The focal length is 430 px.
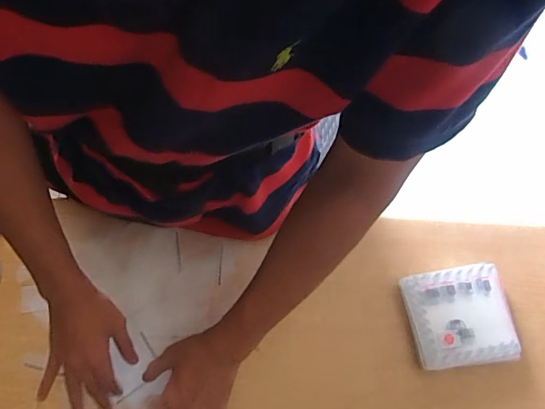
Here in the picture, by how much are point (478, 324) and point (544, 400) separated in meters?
0.117

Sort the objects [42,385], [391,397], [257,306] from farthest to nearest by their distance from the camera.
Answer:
[391,397], [42,385], [257,306]

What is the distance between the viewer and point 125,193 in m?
0.466

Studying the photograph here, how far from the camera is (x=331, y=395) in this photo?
54.3 centimetres

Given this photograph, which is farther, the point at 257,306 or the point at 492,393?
the point at 492,393

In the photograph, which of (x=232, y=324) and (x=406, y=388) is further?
(x=406, y=388)

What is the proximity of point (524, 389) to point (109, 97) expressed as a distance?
1.956ft

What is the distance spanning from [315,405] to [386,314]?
0.491 ft

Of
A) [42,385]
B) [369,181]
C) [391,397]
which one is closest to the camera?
[369,181]

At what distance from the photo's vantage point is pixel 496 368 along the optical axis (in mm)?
570

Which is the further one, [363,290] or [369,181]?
[363,290]

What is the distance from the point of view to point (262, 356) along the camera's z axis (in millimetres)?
543

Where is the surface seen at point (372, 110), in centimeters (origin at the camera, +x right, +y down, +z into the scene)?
(6.3, -5.9, 27.3)

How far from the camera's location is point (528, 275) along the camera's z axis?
0.623 meters

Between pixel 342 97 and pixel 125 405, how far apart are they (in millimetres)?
459

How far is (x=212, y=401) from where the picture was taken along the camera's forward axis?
1.538 feet

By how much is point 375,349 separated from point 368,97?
400 mm

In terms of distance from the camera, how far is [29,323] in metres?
0.543

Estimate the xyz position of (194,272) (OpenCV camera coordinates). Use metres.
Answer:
(-0.108, 0.094, 0.588)

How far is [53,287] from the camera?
43.4 centimetres

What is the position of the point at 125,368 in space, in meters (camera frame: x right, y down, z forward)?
(-0.184, 0.205, 0.529)

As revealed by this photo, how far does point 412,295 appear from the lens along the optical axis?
1.896ft

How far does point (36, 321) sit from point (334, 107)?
486 mm
